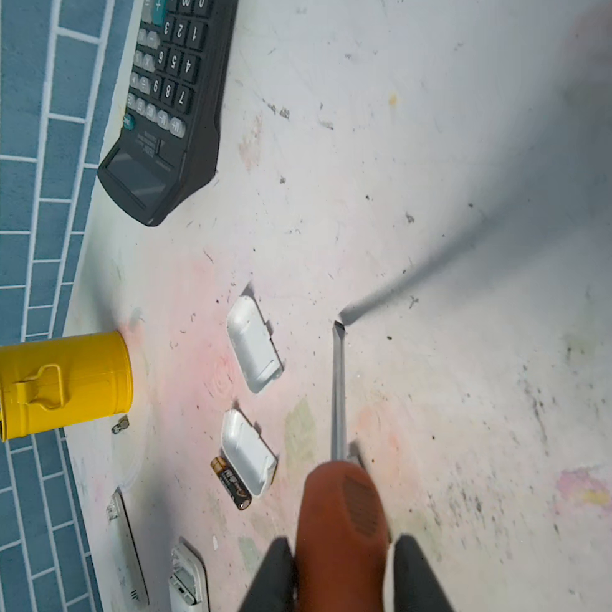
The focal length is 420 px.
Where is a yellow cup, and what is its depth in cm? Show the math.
Position in the image: (64, 381)
Edges: (56, 339), (68, 424)
Span in pixels = √((68 − 56)² + (424 − 339)²) = 86 px
Actual span ≈ 8.4 cm
Distance from the camera = focal length × actual span / span in pixels = 420 × 8.4 / 86 = 41.0 cm
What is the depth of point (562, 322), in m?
0.136
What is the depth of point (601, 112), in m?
0.123
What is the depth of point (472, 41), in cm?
14.8
